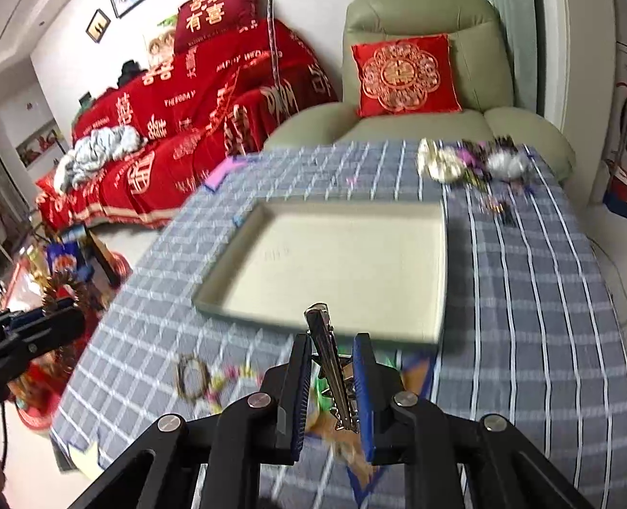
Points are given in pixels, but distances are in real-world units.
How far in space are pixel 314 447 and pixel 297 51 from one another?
5.912ft

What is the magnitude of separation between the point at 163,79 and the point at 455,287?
2.17 metres

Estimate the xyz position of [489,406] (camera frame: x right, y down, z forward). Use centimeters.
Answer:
(15.7, 13.5, 20.6)

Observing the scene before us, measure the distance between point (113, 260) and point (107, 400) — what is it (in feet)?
2.48

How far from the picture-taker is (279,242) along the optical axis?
0.44 meters

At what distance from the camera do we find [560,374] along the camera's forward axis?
0.647 ft

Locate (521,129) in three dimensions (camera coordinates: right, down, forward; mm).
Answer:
(621, -392, 678)

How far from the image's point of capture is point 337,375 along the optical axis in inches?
4.54

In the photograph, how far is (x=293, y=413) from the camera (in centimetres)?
7.2

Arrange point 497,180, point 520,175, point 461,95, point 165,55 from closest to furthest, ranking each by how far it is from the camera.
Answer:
point 520,175
point 497,180
point 461,95
point 165,55

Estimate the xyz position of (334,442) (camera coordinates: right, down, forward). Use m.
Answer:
(0.017, 0.166, 0.224)

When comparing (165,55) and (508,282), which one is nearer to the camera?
(508,282)

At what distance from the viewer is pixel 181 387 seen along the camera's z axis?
30.0cm

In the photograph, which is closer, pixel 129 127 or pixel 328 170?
pixel 328 170

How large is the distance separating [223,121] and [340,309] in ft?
3.92

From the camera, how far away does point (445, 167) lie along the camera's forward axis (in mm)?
437

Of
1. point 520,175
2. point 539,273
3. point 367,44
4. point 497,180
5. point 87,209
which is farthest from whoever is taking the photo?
point 87,209

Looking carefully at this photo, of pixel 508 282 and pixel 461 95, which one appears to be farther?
pixel 461 95

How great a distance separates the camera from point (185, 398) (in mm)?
289

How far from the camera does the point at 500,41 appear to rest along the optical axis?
835mm

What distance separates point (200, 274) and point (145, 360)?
159 millimetres

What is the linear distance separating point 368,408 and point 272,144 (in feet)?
3.17

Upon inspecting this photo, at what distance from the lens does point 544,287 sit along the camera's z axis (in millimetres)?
270
